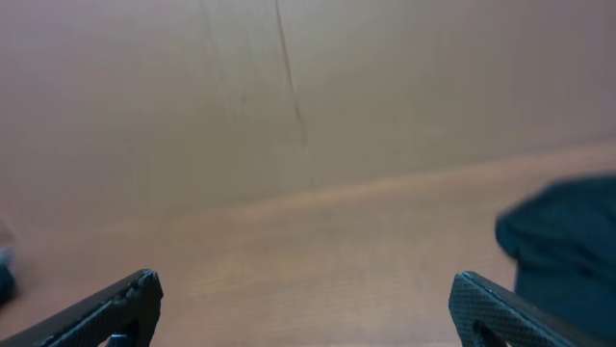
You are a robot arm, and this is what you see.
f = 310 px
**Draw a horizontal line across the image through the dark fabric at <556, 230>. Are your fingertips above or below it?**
below

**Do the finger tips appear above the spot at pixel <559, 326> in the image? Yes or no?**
yes

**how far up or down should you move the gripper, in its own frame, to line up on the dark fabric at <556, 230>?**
down 5.9 in

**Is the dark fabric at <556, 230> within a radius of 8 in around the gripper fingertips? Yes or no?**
no

